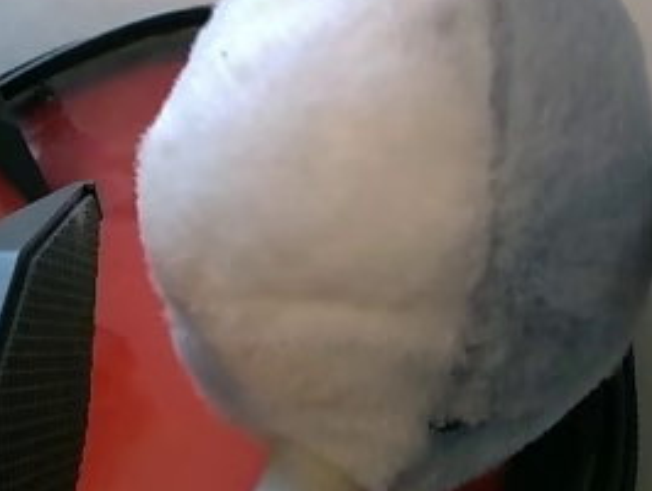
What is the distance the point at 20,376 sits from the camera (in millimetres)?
92

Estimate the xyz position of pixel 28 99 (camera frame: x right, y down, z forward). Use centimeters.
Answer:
(-7.4, -3.7, 24.3)

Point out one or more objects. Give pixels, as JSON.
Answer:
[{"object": "white fluffy ball", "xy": [400, 227]}]

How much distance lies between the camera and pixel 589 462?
0.553ft

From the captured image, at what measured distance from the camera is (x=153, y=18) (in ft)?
0.80

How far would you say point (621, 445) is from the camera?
6.67 inches

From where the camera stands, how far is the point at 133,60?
243 mm

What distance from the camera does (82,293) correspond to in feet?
0.38

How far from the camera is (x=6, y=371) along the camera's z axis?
0.288 feet

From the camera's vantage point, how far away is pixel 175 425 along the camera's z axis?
19.5 cm
